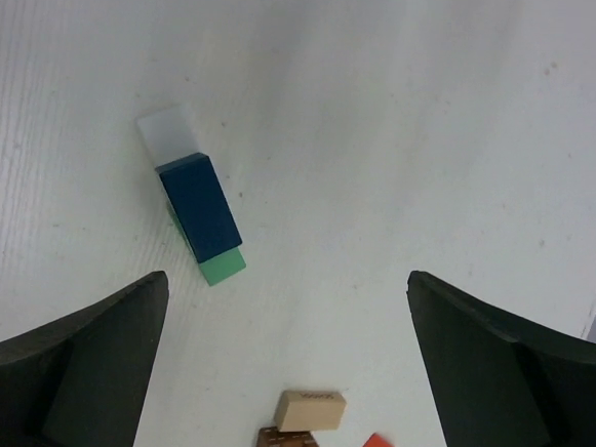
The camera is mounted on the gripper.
Using the camera's axis convention (x right, y up, z backward), give the vector in m that goes from the gripper's fingertips to the wood block tower.
(-0.051, 0.013, -0.090)
